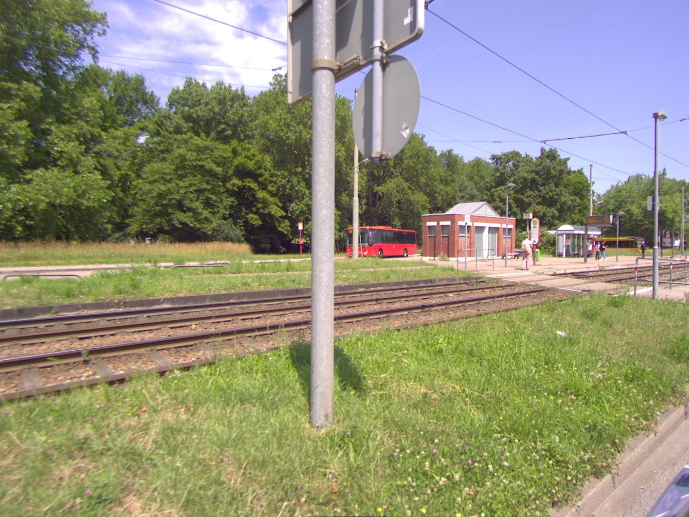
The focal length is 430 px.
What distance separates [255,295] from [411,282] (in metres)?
6.02

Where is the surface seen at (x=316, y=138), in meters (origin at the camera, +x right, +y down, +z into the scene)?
(-0.18, -0.76, 2.80)

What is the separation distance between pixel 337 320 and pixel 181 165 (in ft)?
130

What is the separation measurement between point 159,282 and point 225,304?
2230 mm

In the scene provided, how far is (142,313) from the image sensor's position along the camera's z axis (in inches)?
342

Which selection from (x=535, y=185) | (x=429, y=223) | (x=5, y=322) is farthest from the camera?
(x=535, y=185)

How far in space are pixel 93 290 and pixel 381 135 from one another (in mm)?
9121

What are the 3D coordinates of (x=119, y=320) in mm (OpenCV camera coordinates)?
(-4197, 1112, 8105)

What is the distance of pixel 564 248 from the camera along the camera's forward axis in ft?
132

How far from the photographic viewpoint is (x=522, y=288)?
1381cm

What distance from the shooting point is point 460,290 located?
1299cm

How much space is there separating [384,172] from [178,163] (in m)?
40.1

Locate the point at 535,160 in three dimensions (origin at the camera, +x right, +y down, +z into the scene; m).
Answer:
(28.51, -14.12, 63.07)

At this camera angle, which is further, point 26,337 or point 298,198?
point 298,198

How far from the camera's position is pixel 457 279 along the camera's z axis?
16550mm

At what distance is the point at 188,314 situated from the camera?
25.7 feet

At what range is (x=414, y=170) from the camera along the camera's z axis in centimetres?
6773

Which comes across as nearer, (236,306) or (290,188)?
(236,306)

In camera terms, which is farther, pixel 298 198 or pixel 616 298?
pixel 298 198

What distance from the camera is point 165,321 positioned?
7.58 m

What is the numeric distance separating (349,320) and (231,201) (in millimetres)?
39206

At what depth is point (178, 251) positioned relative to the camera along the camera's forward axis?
28969mm

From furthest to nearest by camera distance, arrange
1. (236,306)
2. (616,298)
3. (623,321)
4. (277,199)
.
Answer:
(277,199) → (236,306) → (616,298) → (623,321)
